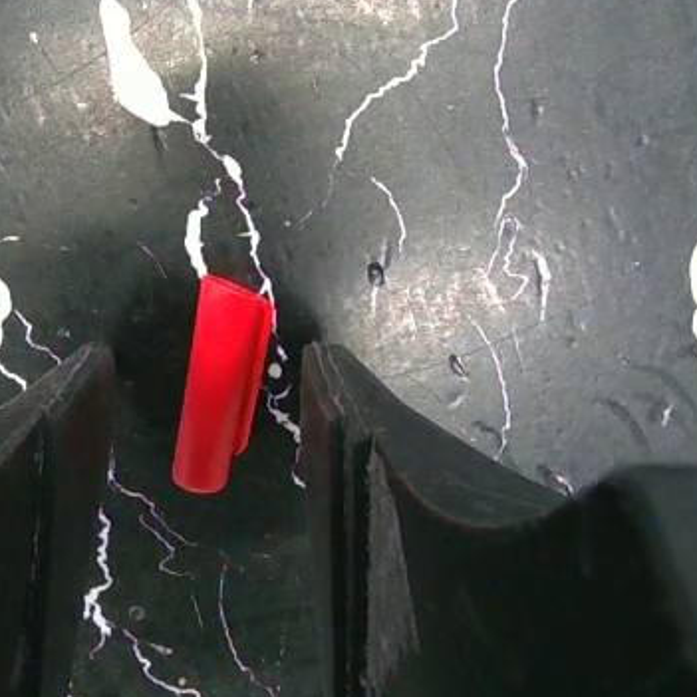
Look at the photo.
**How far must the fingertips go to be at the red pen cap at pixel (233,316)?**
0.4 in

